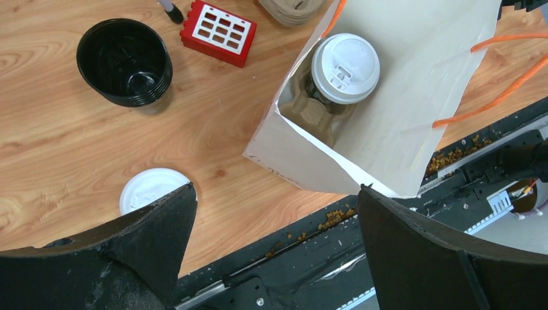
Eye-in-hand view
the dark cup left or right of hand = left
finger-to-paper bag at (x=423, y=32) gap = 274 mm
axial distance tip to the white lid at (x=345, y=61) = 235 mm
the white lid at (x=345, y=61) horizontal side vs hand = right
